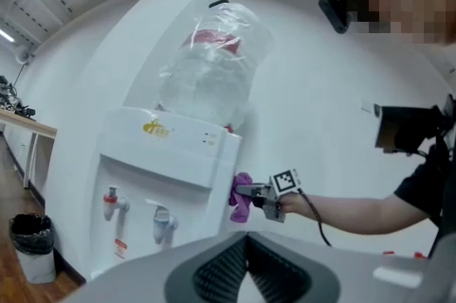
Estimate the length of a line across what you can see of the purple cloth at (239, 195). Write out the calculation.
Physical span ≈ 16.6 cm
Edges: (238, 221), (241, 172)
Span in pixels = √((241 - 238)² + (221 - 172)²) = 49 px
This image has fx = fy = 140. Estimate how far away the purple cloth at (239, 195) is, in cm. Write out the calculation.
Depth = focal length · physical span / span in pixels = 140 · 16.6 / 49 = 47.4 cm
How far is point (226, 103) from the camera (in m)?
0.330
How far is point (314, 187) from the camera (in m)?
0.647
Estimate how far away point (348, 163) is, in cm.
65.5
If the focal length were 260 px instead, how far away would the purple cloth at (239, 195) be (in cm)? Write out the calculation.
Depth = focal length · physical span / span in pixels = 260 · 16.6 / 49 = 88.1 cm
